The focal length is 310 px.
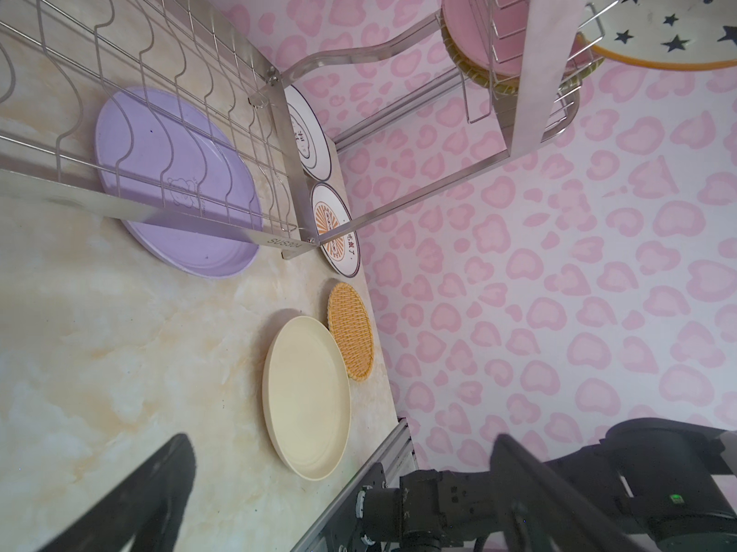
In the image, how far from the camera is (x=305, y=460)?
0.389 m

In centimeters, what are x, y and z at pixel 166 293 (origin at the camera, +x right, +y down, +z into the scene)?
(-19.5, 1.6, 28.0)

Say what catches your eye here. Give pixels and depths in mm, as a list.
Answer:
- pink plate [477,38]: 319 mm

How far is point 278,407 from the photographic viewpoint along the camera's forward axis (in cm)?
37.4

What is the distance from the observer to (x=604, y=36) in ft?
0.891

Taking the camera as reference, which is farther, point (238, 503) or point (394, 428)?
point (394, 428)

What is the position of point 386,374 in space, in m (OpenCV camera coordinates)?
(0.037, 0.220, 0.742)

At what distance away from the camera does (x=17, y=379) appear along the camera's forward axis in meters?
0.172

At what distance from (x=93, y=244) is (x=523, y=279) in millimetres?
757

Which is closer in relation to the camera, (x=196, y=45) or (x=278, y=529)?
(x=278, y=529)

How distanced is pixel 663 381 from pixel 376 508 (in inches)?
23.01

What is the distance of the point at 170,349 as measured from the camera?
0.881 feet

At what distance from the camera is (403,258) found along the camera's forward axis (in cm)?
83.1

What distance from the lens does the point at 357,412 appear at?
22.34 inches

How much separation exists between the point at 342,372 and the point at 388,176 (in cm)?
54.9

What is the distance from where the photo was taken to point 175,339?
0.276 meters

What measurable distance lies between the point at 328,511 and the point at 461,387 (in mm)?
442

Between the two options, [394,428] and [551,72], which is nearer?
[551,72]
